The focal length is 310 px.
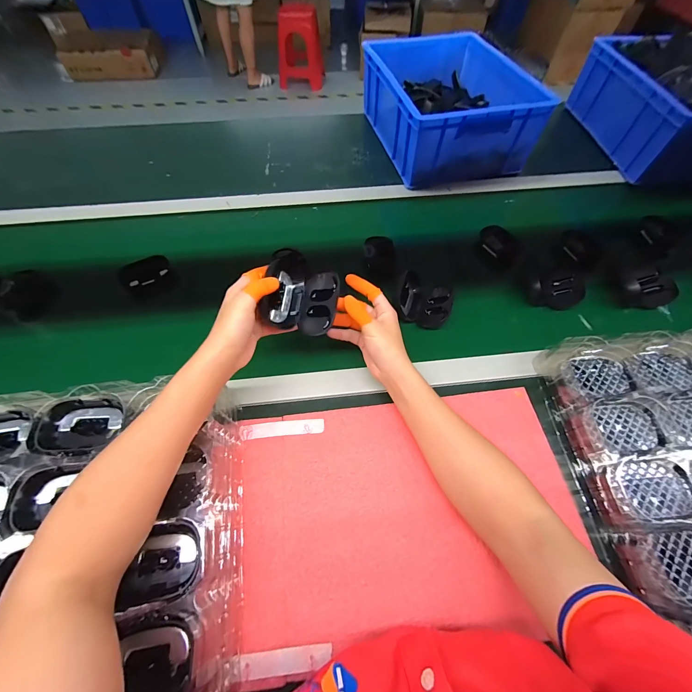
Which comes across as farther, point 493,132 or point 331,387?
point 493,132

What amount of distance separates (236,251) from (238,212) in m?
0.078

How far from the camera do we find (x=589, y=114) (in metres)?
0.830

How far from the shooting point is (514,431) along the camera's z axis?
1.398 ft

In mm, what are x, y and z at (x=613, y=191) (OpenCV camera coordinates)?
(679, -392, 796)

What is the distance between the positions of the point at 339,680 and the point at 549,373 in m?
0.430

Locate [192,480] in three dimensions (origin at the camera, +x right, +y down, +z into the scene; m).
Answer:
(-0.169, 0.148, 0.347)

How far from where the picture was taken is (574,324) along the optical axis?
0.537 m

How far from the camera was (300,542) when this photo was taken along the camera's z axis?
0.369 metres

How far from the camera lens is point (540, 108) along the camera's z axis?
2.024 feet

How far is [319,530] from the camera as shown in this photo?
14.75 inches

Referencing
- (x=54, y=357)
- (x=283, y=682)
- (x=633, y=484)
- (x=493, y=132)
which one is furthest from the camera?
(x=493, y=132)

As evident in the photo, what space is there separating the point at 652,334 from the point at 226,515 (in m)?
0.616

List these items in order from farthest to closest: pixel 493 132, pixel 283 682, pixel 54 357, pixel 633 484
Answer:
1. pixel 493 132
2. pixel 54 357
3. pixel 633 484
4. pixel 283 682

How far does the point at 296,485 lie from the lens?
39.7 centimetres

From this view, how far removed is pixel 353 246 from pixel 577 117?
83.1 cm

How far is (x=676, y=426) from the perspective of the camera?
0.409m

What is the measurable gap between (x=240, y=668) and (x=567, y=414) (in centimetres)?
47.9

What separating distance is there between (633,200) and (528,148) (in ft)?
1.247

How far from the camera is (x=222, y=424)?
0.382m

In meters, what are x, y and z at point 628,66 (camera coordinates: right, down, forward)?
(0.656, -0.650, 0.728)

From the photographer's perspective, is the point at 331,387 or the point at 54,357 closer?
the point at 331,387

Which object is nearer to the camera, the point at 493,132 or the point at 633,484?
the point at 633,484
